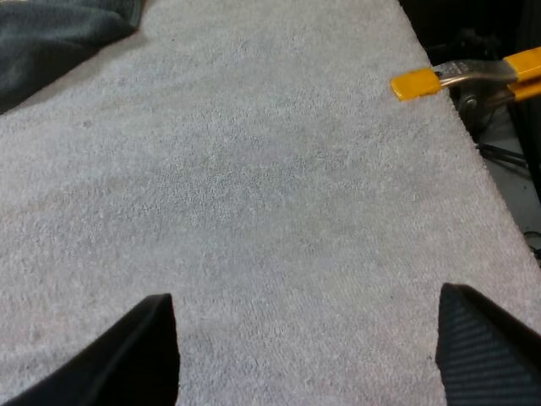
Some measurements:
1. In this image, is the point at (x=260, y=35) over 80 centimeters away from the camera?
no
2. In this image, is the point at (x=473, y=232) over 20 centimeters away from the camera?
yes
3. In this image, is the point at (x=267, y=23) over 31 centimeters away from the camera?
yes
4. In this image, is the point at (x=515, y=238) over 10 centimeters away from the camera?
yes
